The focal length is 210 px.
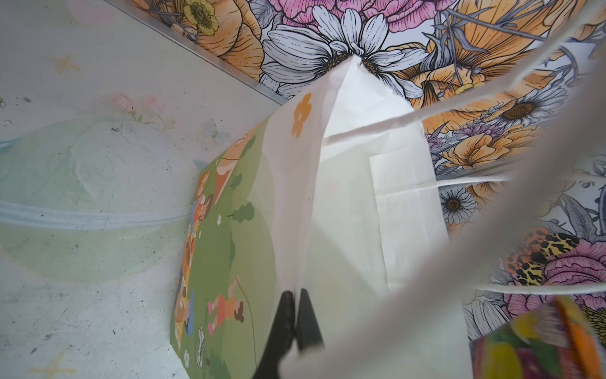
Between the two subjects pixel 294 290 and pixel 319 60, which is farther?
pixel 319 60

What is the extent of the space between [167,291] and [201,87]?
0.303 metres

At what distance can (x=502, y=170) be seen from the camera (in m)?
0.657

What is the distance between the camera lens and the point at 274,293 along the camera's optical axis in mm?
101

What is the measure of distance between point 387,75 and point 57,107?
51.8 cm

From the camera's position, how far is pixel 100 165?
0.870 feet

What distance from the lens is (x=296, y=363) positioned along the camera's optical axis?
0.063 m

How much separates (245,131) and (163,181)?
161 millimetres

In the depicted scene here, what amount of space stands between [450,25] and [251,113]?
14.31 inches

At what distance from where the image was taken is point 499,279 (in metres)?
0.589

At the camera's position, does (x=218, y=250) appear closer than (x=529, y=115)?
Yes

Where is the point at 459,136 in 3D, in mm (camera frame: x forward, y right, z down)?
(567, 438, -114)

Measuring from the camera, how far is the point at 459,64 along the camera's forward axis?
1.296ft

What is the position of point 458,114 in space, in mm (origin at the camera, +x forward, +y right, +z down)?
(500, 385, -149)

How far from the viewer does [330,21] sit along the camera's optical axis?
1.159 ft

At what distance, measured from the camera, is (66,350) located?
211 millimetres

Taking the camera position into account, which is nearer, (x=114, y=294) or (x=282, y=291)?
(x=282, y=291)
